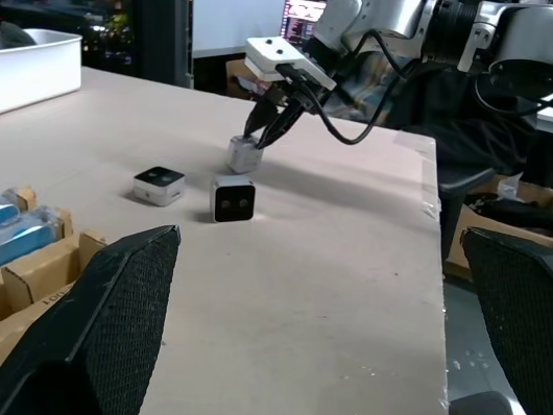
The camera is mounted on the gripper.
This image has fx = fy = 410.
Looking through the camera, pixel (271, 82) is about 42.9 cm away.
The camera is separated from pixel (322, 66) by 42.3 cm.
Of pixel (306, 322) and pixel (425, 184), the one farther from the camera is pixel (425, 184).
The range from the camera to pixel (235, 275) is 32.2 cm.
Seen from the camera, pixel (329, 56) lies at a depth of 42.2 cm.
